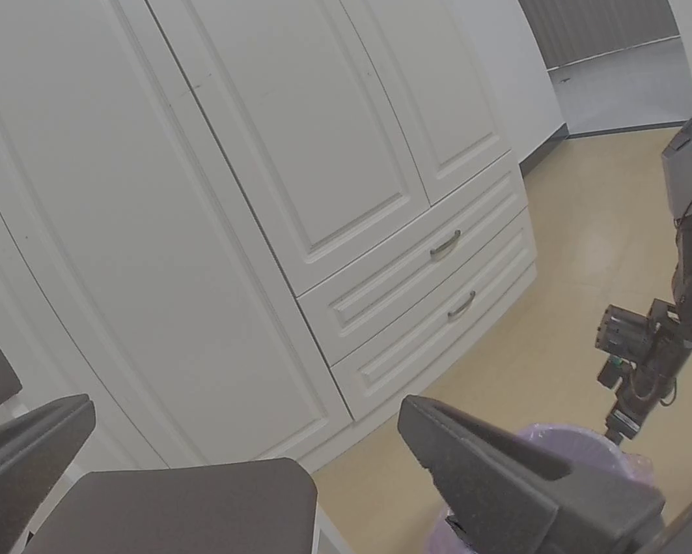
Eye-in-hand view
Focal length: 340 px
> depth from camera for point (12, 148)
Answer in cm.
Approximately 34 cm
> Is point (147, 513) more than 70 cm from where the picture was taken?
No
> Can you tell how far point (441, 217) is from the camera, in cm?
Approximately 84 cm
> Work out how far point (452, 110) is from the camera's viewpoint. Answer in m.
Approximately 0.82 m
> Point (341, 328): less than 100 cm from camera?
Yes
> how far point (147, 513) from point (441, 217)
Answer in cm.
Approximately 81 cm
